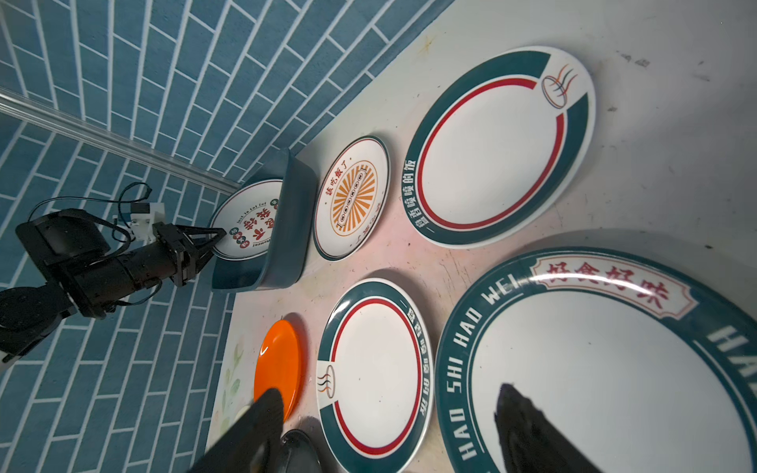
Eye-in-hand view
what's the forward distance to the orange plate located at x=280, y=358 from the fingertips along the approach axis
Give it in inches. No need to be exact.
10 in.
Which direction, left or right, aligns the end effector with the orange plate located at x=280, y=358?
Left.
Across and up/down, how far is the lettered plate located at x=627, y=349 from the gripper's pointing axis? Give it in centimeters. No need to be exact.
Right: 14 cm, then down: 3 cm.
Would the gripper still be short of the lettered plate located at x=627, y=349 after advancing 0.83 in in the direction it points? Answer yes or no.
Yes.
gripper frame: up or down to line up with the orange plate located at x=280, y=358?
Down.
